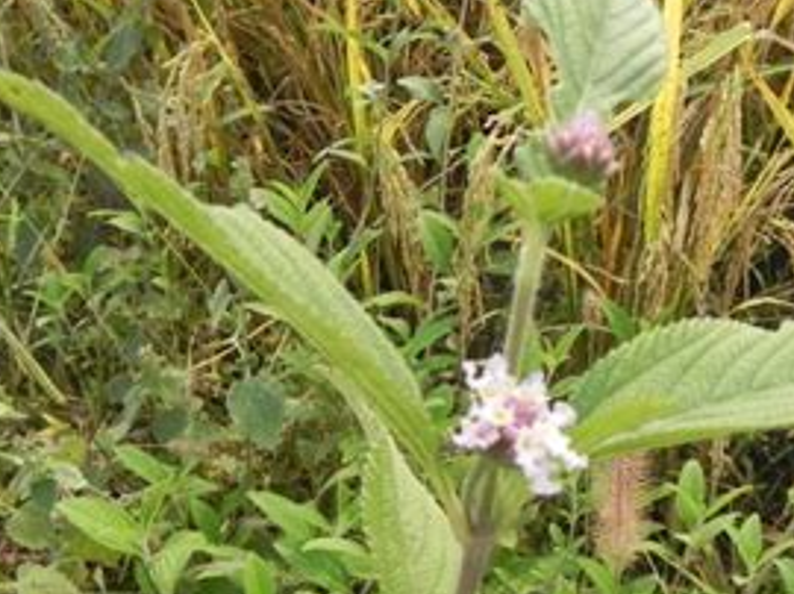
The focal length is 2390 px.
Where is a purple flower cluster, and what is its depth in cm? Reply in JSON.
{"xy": [519, 424], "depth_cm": 33.3}
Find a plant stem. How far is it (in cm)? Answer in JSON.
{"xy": [524, 295], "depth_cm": 33.9}
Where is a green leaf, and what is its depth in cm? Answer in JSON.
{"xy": [248, 263], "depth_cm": 33.3}
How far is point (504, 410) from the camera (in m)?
0.33
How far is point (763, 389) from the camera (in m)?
0.35
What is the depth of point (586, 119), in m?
0.34
